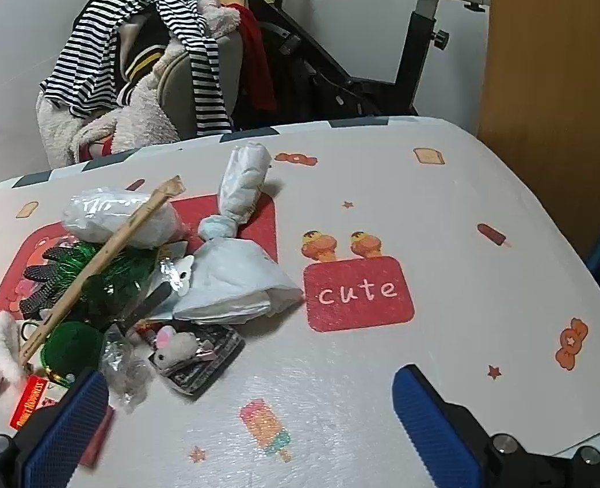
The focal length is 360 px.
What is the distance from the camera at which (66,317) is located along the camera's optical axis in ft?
0.893

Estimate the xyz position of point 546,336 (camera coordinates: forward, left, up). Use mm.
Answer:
(262, -232, -78)

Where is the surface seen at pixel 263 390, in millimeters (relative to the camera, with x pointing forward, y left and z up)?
(254, 26, -112)

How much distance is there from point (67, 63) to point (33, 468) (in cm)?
107.1

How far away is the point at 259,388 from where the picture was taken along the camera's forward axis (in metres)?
0.255

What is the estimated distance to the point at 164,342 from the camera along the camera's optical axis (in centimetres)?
25.5

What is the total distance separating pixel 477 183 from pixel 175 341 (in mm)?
410

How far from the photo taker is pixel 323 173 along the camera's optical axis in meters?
0.460

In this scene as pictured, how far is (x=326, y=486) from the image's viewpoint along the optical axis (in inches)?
7.80

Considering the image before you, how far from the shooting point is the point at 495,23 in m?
0.417

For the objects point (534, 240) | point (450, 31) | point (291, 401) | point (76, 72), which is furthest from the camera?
point (450, 31)

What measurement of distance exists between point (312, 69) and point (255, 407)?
1099 mm

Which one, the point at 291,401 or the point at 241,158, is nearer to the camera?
the point at 291,401

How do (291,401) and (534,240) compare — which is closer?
(291,401)

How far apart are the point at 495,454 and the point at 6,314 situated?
0.428 metres

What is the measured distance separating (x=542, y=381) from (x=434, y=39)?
854mm

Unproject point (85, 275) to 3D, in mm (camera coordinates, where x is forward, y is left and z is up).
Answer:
(262, 182, -25)

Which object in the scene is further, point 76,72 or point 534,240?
point 76,72

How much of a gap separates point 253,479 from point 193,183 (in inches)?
15.12

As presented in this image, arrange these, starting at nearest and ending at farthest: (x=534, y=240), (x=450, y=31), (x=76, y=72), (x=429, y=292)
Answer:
(x=429, y=292)
(x=534, y=240)
(x=76, y=72)
(x=450, y=31)

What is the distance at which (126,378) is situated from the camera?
24.3 cm

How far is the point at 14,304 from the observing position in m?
0.330

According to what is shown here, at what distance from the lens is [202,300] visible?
26.9 cm
